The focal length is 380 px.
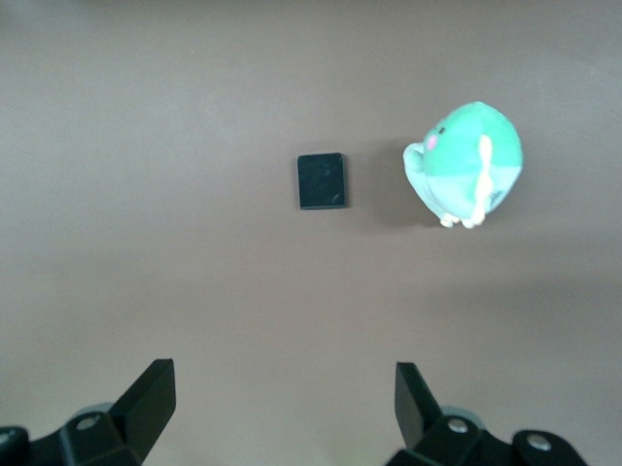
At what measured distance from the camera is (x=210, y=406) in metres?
0.690

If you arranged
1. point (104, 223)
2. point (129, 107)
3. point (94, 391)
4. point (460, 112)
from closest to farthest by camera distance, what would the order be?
1. point (460, 112)
2. point (129, 107)
3. point (104, 223)
4. point (94, 391)

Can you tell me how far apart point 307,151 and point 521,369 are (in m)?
0.489

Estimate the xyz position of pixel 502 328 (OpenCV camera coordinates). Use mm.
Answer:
(301, 150, 594)

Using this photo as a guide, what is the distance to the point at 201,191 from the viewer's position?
2.029 ft

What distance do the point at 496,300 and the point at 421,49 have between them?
15.57 inches

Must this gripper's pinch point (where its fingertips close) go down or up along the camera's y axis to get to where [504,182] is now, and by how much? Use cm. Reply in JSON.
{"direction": "up", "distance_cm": 11.4}

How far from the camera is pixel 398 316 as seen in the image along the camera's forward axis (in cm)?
61.3

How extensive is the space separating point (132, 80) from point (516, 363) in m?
0.768

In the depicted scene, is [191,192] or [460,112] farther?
[191,192]

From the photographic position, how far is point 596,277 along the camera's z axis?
1.841ft

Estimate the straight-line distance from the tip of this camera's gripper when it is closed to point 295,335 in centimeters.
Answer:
49.2

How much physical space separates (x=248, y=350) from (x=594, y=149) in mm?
623

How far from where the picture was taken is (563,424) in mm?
608

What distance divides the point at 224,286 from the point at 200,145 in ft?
0.784

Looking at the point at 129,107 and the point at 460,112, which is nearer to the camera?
the point at 460,112

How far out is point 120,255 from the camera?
658 millimetres

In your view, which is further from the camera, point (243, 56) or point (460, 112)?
point (243, 56)

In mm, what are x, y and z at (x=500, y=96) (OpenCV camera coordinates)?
(267, -198, 534)

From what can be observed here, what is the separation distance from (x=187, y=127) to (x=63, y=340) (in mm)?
472

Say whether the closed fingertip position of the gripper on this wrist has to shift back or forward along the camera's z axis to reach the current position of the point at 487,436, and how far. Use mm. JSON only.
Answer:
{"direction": "back", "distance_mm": 57}

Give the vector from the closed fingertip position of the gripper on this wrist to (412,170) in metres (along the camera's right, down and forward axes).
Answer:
(0.147, -0.148, 0.352)

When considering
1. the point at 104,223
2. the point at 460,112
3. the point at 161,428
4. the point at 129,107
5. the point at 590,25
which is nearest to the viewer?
the point at 161,428

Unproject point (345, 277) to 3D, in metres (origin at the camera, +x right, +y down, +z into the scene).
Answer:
(0.052, 0.069, 0.613)

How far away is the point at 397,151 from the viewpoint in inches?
22.32

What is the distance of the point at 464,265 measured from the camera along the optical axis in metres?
0.585

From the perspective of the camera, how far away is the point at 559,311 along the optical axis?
578 millimetres
